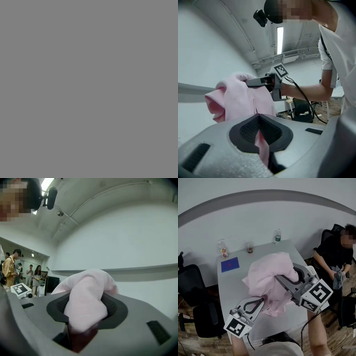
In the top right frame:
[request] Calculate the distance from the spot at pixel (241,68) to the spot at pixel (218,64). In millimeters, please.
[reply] 824
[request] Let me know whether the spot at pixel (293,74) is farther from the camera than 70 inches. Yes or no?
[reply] Yes
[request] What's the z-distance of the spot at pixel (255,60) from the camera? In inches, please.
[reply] 92.4
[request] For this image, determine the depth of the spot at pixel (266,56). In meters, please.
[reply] 2.483
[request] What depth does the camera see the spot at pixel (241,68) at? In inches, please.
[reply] 53.1
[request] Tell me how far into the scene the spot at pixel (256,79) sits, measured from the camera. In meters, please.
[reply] 0.172
